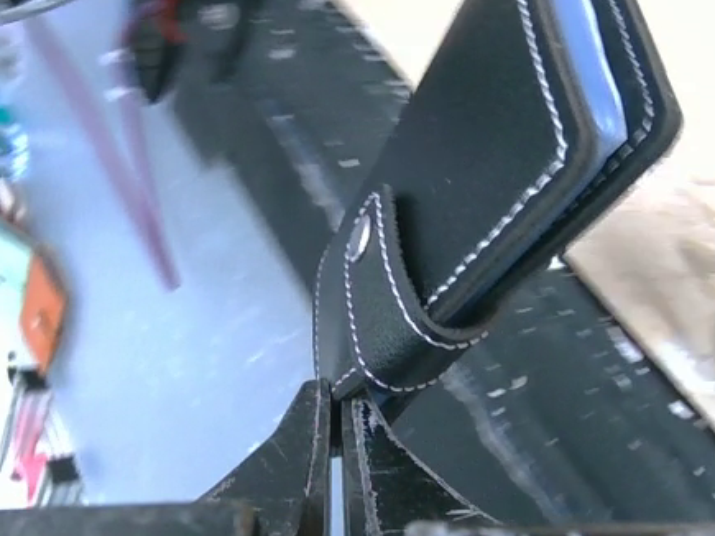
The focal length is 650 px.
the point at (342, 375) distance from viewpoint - 13.1 cm
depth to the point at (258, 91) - 34.7 cm
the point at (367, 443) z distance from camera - 10.2 cm
